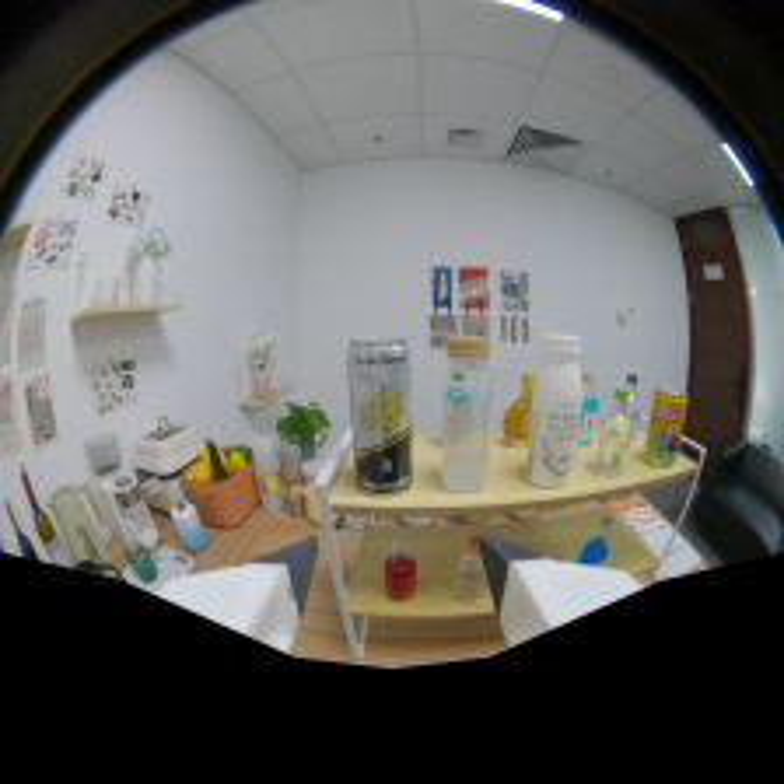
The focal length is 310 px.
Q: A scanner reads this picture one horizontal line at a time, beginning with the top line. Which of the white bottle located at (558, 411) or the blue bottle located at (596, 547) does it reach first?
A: the white bottle
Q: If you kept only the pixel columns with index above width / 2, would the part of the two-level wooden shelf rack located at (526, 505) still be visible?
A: yes
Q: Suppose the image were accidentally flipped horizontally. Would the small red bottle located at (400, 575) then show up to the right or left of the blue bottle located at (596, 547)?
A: right
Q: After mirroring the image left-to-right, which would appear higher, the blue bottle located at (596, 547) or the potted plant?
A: the potted plant
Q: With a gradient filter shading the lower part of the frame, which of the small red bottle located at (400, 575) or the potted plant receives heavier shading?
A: the small red bottle
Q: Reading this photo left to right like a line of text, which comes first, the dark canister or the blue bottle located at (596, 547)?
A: the dark canister
